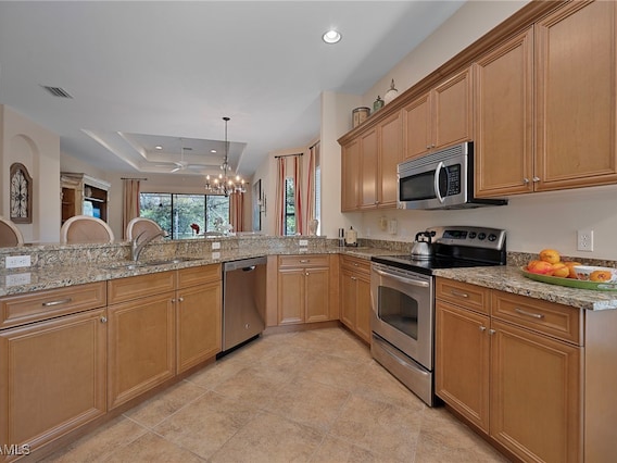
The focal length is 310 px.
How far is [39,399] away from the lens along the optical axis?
1.47m

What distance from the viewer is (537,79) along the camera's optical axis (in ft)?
5.31

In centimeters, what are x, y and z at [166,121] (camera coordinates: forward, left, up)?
(476, 221, 171)

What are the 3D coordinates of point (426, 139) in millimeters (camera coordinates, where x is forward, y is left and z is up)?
(2463, -929, 726)

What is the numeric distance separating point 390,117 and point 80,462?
325 cm

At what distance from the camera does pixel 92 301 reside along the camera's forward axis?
66.3 inches

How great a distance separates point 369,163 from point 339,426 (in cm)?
244

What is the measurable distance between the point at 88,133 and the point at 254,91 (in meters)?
3.57

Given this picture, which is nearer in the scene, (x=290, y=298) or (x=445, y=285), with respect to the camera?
(x=445, y=285)

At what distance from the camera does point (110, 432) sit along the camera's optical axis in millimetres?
1734

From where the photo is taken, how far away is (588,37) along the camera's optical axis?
55.4 inches

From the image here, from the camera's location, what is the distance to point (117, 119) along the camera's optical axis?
4.61m

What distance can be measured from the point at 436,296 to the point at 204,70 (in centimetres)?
310

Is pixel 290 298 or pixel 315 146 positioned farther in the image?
pixel 315 146

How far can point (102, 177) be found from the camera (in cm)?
833

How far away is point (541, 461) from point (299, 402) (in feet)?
4.22

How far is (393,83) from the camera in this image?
3.25 m

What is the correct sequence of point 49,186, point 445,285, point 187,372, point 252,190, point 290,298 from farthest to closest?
point 252,190 → point 49,186 → point 290,298 → point 187,372 → point 445,285

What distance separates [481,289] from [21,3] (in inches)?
145

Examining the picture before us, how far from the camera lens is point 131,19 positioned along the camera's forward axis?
7.98ft

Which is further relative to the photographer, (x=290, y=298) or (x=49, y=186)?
(x=49, y=186)

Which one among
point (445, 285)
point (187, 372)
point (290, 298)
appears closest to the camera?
point (445, 285)

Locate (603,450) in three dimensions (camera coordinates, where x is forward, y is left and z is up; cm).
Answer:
(124, -116, -86)
